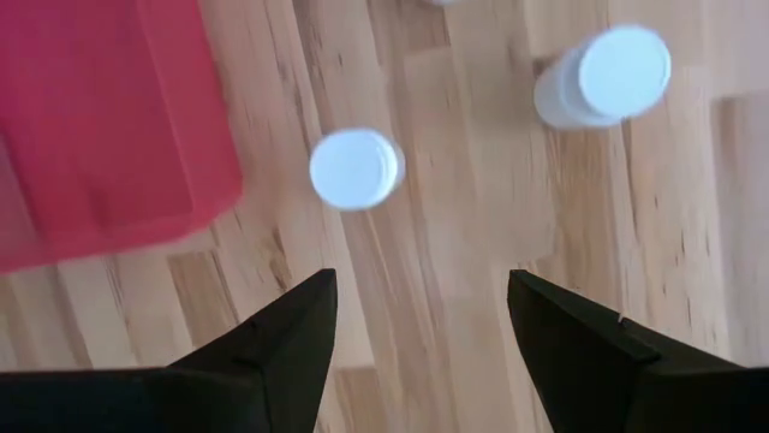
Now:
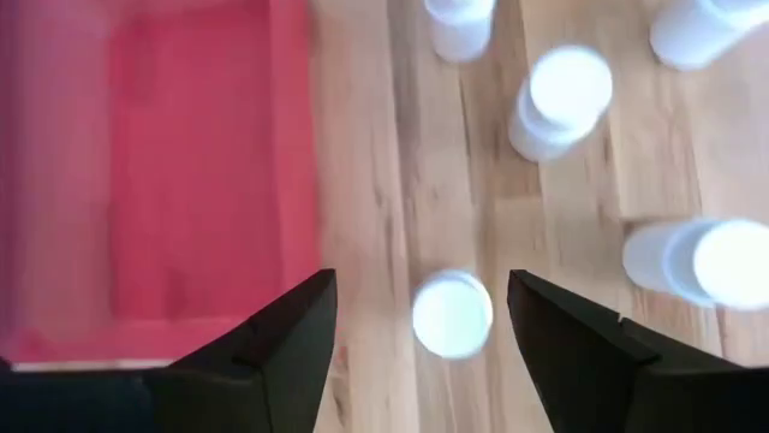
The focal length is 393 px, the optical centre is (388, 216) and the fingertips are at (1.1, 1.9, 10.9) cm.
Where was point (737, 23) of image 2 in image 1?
out of view
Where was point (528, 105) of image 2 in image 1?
out of view
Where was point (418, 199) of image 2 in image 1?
[323, 65]
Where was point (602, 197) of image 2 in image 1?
[511, 38]
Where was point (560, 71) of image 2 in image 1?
out of view
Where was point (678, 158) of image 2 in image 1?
out of view
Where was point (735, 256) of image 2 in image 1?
[617, 67]
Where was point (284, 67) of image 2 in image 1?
out of view
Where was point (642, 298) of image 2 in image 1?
[555, 139]
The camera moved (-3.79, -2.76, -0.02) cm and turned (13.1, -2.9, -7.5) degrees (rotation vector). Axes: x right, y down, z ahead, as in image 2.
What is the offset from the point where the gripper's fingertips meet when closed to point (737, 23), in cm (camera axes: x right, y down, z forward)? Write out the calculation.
In image 1: out of view, so can't triangulate
Estimated depth ≈ 18.8 cm
Right of the camera = (x - centre x) × depth / focal length = (737 - 388) × 18.8 / 393 = 16.7 cm
Down from the camera = (y - centre y) × depth / focal length = (23 - 216) × 18.8 / 393 = -9.2 cm
Offset = (right, down, depth) - fingertips = (16.7, -9.2, 18.8) - (1.1, 1.9, 10.9) = (15.6, -11.1, 7.9) cm
If I closed now, would that point be between the fingertips? no
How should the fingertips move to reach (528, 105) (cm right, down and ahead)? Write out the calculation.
In image 1: out of view, so can't triangulate
Estimated depth ≈ 18.7 cm
Right of the camera = (x - centre x) × depth / focal length = (528 - 388) × 18.7 / 393 = 6.7 cm
Down from the camera = (y - centre y) × depth / focal length = (105 - 216) × 18.7 / 393 = -5.3 cm
Offset = (right, down, depth) - fingertips = (6.7, -5.3, 18.7) - (1.1, 1.9, 10.9) = (5.6, -7.2, 7.8) cm
If I closed now, would that point be between the fingertips? no
